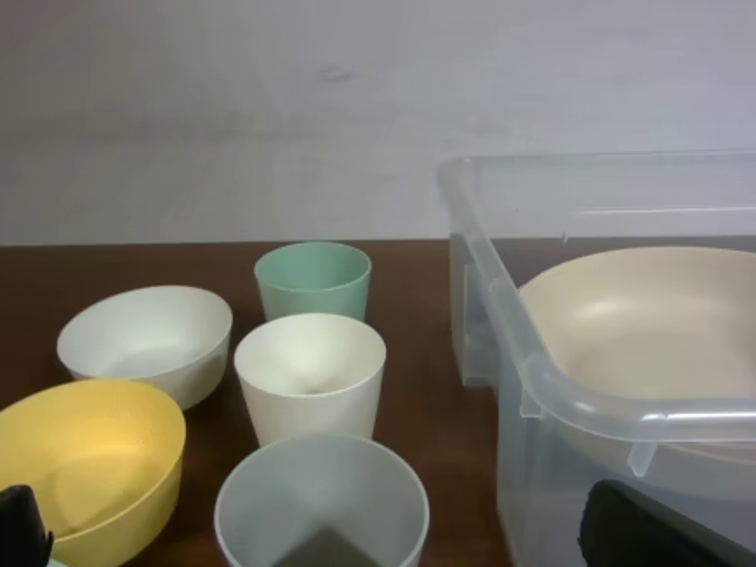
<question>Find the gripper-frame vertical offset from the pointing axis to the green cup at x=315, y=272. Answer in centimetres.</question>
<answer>Shift 8 centimetres down.</answer>
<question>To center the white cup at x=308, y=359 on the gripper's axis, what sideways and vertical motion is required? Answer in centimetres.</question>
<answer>The gripper should go 1 centimetre left and 10 centimetres down.</answer>
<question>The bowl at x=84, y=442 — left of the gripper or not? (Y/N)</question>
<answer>Y</answer>
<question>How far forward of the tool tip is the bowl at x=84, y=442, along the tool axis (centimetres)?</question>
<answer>20 centimetres in the pointing direction.</answer>
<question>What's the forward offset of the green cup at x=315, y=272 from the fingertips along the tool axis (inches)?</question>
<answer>Around 12 inches forward.</answer>
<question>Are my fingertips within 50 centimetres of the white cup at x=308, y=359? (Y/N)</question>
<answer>Y</answer>
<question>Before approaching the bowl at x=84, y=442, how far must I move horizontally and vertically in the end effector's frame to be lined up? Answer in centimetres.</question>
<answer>In the tool frame, pointing the fingers straight at the bowl at x=84, y=442 calls for a shift of 14 centimetres left and 15 centimetres down.</answer>
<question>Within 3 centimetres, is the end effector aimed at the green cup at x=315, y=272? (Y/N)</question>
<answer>N</answer>
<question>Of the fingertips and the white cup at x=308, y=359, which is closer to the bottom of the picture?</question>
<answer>The fingertips are nearer the bottom of the picture than the white cup at x=308, y=359.</answer>
